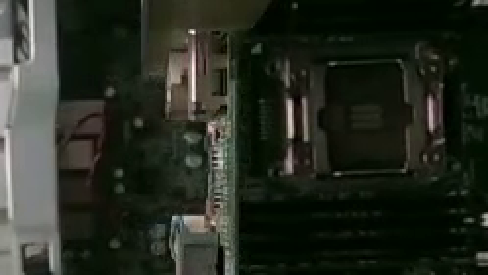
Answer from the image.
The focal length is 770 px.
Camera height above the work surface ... 42.2cm
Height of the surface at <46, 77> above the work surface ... 14.5cm
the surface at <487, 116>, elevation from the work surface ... 0.0cm
